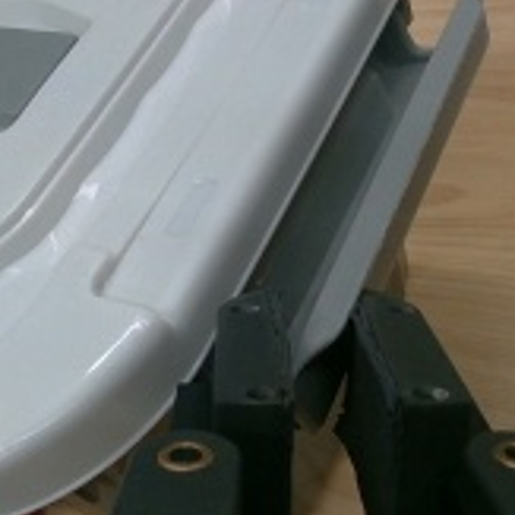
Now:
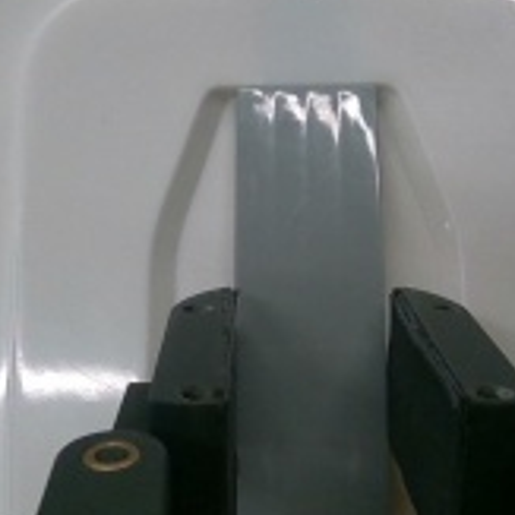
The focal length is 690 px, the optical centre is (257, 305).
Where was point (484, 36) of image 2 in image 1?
out of view
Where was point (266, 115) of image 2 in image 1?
out of view
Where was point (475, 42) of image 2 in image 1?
out of view
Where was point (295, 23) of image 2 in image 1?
out of view
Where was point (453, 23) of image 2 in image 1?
out of view
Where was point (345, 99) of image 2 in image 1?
out of view
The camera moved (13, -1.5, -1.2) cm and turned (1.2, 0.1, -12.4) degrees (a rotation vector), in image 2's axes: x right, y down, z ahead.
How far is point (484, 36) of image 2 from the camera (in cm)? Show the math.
Match in image 1: out of view, so can't triangulate
Depth by eye ≈ 13.5 cm
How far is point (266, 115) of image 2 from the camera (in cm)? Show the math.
Match in image 1: out of view, so can't triangulate
Depth by eye ≈ 13.0 cm
